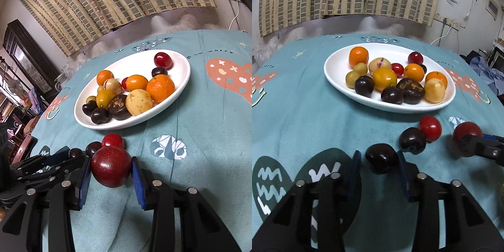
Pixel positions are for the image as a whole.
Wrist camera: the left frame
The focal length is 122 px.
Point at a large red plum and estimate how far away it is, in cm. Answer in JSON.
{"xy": [110, 166], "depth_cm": 10.3}
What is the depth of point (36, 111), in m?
1.816
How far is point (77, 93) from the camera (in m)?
0.398
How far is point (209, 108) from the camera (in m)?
0.125
